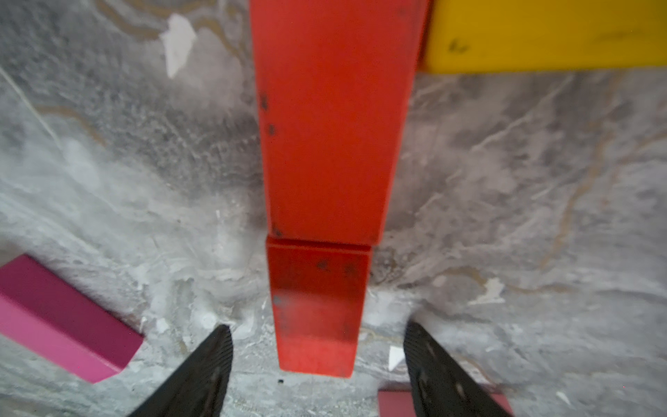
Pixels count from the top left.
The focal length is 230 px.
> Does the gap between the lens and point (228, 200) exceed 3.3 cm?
yes
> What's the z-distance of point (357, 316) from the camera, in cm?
Maybe 7.1 cm.
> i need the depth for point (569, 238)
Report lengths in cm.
It's roughly 7.1 cm from the lens.
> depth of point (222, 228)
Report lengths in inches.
3.1 in or so.
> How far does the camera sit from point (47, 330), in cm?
Around 9.4 cm.
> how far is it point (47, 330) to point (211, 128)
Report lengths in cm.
They're about 10.9 cm apart.
